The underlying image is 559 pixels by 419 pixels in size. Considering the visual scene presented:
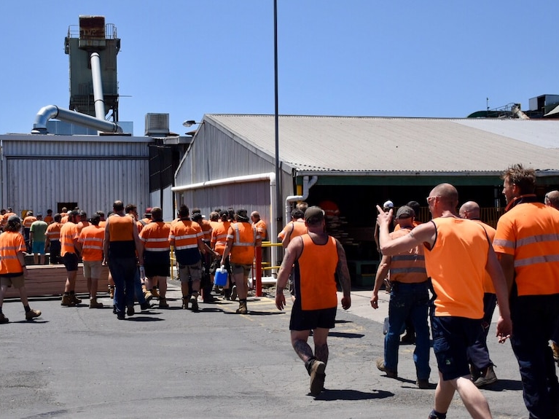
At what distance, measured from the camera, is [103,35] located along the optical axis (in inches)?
2084

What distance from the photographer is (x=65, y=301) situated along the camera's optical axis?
1547cm

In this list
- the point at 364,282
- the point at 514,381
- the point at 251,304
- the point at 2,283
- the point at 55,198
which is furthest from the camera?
the point at 55,198

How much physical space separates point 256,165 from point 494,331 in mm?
10166

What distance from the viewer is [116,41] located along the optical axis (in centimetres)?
5313

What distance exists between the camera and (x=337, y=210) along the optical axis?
19.8 m

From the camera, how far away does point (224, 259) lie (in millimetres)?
13940

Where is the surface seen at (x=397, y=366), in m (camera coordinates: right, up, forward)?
(1.31, -1.75, 8.51)

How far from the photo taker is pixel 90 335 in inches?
450

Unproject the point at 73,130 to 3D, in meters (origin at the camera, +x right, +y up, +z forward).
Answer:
(-12.35, 4.76, 45.65)

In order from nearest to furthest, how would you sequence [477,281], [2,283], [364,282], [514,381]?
[477,281] < [514,381] < [2,283] < [364,282]

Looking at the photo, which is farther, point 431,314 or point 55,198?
point 55,198

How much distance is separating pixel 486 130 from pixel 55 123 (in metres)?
27.4

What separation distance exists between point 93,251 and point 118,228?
2.10m

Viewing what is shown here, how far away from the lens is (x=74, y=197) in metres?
34.2

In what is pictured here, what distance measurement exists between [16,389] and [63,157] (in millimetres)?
27577

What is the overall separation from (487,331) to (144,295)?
9.70 meters

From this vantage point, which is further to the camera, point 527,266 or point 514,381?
point 514,381

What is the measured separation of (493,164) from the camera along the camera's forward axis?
20061mm

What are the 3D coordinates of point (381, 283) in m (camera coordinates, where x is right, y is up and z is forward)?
(1.14, -0.83, 8.58)

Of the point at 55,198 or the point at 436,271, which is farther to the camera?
the point at 55,198

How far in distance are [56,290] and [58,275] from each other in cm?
35

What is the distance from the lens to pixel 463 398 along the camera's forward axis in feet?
17.4
